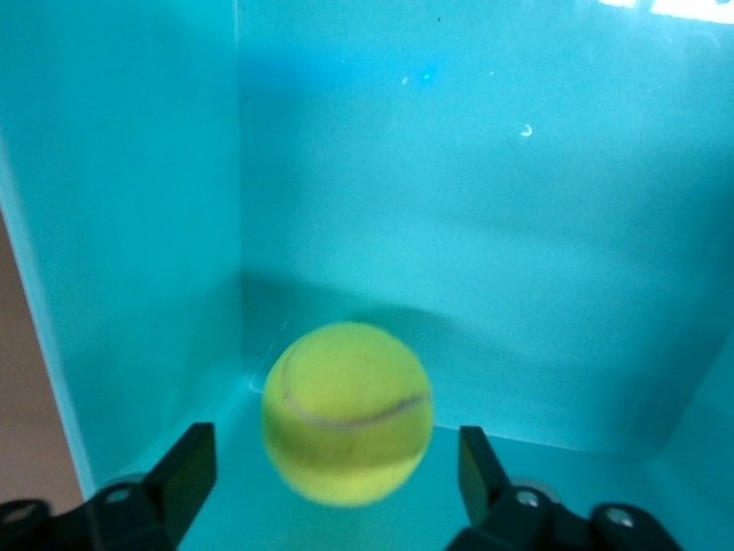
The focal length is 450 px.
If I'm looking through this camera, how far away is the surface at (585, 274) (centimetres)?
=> 18.6 centimetres
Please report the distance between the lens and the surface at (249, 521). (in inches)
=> 7.1 inches
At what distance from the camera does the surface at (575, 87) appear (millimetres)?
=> 156 millimetres
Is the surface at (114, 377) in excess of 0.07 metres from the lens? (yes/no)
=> yes
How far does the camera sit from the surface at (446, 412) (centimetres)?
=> 22.7 centimetres
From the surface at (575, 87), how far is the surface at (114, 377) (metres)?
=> 0.181 metres
